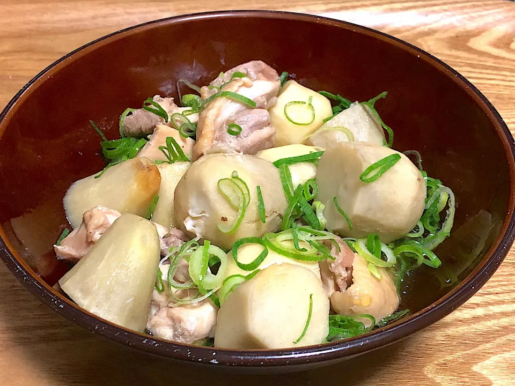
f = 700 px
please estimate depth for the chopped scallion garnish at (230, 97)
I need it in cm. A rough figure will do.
30cm.

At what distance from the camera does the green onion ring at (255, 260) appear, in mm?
247mm.

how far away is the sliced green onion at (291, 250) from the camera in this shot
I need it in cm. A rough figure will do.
25cm.

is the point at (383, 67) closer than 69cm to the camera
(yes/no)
Yes.

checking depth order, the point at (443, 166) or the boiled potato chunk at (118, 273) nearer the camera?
The boiled potato chunk at (118, 273).

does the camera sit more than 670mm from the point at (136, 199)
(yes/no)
No.

